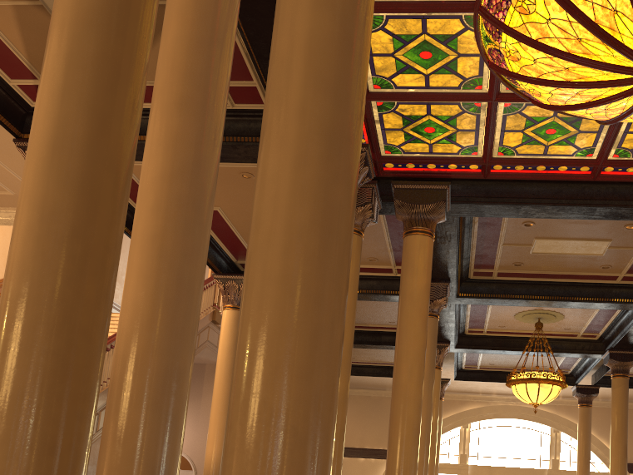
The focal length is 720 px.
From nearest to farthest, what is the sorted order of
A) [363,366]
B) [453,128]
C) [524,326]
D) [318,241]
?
[318,241], [453,128], [524,326], [363,366]

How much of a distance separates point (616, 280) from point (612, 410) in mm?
4104

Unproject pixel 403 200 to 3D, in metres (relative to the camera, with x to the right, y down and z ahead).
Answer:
(0.97, -0.40, 8.34)

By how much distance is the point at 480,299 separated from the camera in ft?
39.8

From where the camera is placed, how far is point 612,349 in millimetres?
14409

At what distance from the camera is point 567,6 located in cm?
535

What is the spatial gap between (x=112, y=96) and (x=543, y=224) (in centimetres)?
802

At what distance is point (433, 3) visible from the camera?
6.11m

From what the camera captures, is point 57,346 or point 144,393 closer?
point 57,346

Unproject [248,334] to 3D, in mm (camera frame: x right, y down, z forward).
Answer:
(-211, 303, 2279)

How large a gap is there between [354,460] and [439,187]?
16.9 metres

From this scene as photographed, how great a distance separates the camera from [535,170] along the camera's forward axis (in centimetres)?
843

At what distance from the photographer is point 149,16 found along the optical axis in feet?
9.69

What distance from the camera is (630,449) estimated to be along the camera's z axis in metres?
21.7

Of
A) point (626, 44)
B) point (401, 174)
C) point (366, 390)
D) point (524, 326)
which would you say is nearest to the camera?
point (626, 44)

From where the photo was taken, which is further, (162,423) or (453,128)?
(453,128)

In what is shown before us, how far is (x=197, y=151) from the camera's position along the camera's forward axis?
3563 millimetres

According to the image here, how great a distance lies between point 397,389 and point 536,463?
54.2ft

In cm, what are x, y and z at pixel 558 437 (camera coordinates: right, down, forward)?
(786, 632, 2204)

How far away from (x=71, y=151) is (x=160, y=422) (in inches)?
46.4

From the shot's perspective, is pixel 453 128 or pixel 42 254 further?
pixel 453 128

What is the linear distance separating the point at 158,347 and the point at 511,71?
4.35 m

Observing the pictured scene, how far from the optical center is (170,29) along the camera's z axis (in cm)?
379
